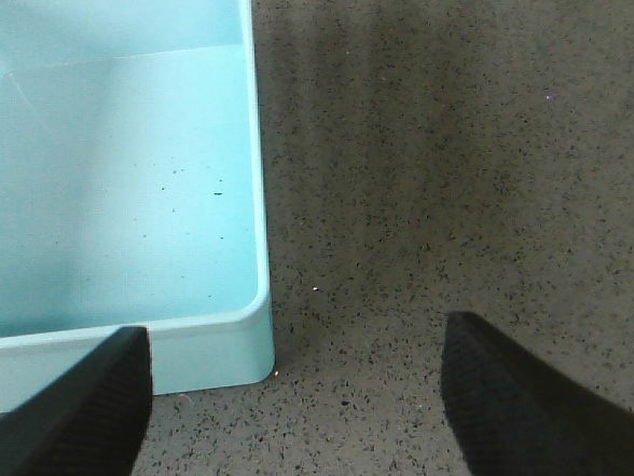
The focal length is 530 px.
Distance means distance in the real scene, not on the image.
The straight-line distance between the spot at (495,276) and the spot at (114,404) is 27.0 centimetres.
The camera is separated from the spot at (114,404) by 9.2 centimetres.
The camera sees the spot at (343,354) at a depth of 30.0 centimetres.
